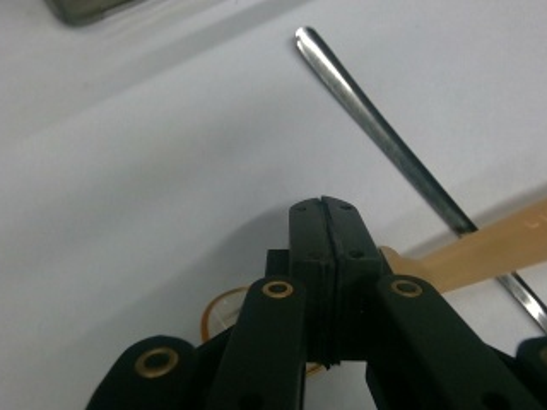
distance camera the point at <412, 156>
~12.7 centimetres.
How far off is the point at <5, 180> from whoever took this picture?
~11.9 centimetres.
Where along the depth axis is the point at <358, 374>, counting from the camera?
~9.5 centimetres.
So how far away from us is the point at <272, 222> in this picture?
~11.8 centimetres.
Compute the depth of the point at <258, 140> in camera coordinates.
~12.6 centimetres.
